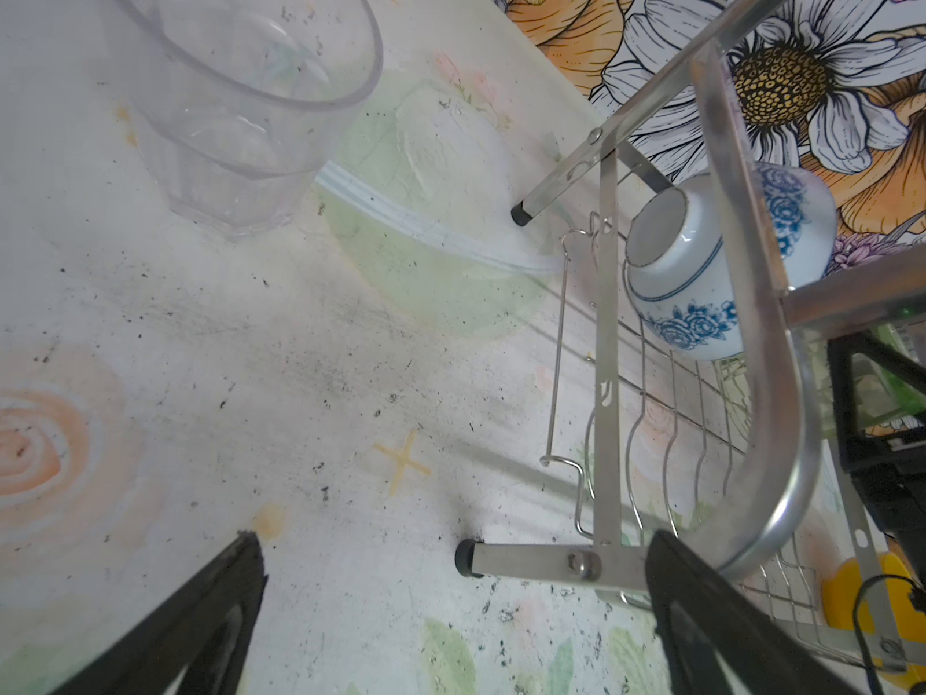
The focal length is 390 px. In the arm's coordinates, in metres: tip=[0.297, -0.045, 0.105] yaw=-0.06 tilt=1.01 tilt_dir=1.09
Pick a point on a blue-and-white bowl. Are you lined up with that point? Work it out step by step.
Blue-and-white bowl: at (697, 282)
Spot straight below the gripper: (331, 544)
Error right in the image ≈ 0.150 m
Error up in the image ≈ 0.115 m
Image right, in the arm's axes = (cos(yaw), sin(yaw)) = (cos(-0.06), sin(-0.06)) = (0.998, -0.060)
Image up, in the arm's axes = (-sin(yaw), cos(yaw)) = (0.060, 0.998)
Move = error right × image right + error up × image up = 0.150 × (0.998, -0.060) + 0.115 × (0.060, 0.998) = (0.157, 0.106) m
Goal = tip + move = (0.297, -0.045) + (0.157, 0.106) = (0.454, 0.061) m
Length of the move = √(0.157² + 0.106²) = 0.189 m
Lined up (within 0.02 m)? 0.189 ≥ 0.02, so no
